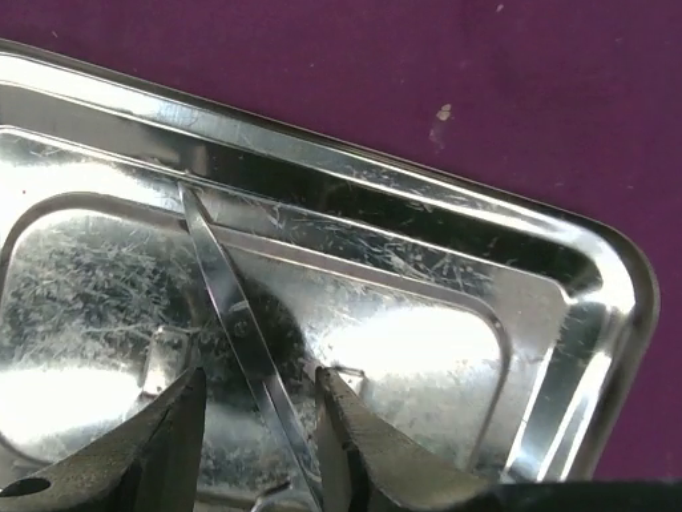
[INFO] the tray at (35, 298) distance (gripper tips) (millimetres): 76
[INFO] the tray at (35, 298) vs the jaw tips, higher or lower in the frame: higher
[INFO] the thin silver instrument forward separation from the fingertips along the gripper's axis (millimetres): 29
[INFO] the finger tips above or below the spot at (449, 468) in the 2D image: above
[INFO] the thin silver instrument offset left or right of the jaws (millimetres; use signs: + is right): -12
